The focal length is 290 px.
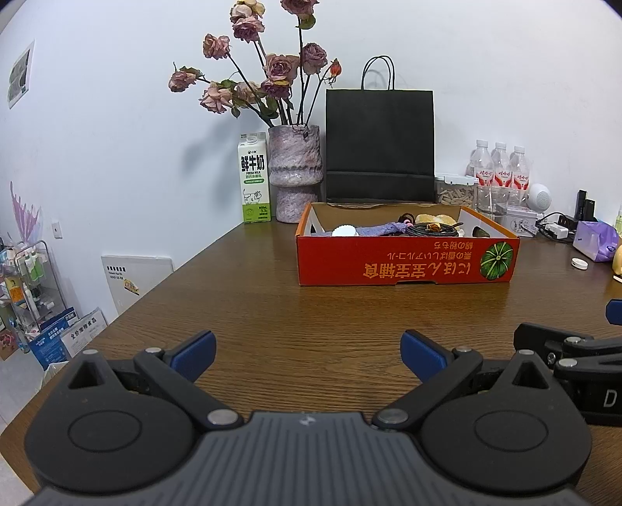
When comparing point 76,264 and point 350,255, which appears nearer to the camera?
point 350,255

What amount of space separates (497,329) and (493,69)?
74.6 cm

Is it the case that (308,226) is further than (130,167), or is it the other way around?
(130,167)

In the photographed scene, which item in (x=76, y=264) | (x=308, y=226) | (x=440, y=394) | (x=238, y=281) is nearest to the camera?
(x=440, y=394)

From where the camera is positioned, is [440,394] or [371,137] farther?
[371,137]

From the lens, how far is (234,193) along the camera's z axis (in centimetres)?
85.6

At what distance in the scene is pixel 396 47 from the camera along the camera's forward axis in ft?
1.984

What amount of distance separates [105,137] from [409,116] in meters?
1.087

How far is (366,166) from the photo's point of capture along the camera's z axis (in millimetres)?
648

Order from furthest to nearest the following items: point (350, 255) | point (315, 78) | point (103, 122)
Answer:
point (103, 122) → point (315, 78) → point (350, 255)

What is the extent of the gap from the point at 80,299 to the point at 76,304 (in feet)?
0.291

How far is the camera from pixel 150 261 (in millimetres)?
1009

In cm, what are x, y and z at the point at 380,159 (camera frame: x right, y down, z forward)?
(16.8, -23.6, 63.6)

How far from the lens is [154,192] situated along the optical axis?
908mm

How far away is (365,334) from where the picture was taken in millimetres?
296

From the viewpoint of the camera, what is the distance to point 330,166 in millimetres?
664

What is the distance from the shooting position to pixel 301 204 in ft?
2.336

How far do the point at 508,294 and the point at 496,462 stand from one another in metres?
0.395

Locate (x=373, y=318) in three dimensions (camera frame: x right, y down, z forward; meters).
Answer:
(0.075, 0.066, 0.323)

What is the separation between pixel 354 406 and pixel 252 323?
0.531 feet

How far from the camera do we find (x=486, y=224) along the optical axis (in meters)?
0.452

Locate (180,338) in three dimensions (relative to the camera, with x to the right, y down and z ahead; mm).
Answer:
(-143, 87, 295)

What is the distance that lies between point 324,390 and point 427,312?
170mm
